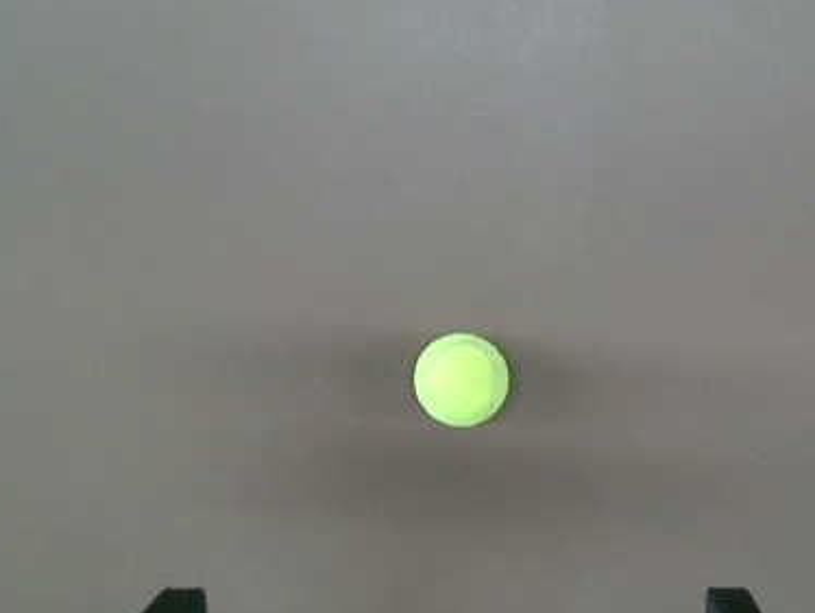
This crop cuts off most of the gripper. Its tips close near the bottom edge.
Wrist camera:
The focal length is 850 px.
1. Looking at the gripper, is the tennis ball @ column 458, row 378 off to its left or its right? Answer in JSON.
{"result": "left"}
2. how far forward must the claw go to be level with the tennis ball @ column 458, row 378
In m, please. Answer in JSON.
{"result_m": 0.40}
